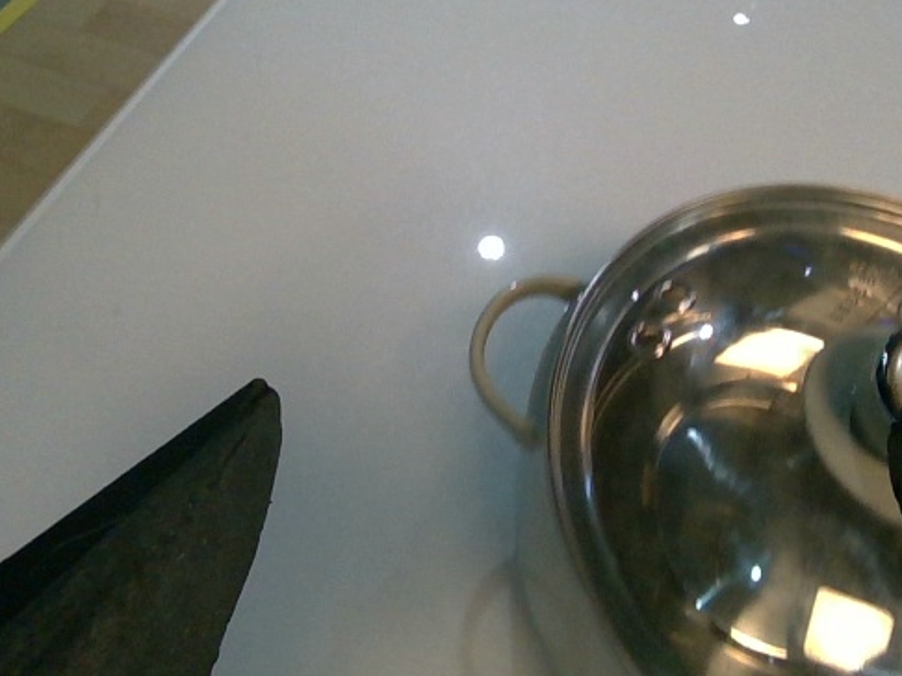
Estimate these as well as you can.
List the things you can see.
A lidded pot with a loop handle, a white tabletop, part of a dark gripper, and a bit of wood-look floor.

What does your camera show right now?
A shiny metal pot with a glass lid sits on a glossy white surface, with a dark gripper finger reaching in from the lower left.

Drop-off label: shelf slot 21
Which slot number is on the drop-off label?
Slot 21

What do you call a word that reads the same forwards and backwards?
A palindrome

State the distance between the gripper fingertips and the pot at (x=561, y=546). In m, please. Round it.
That's about 0.17 m.

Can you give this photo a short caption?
Lidded pot on a white table

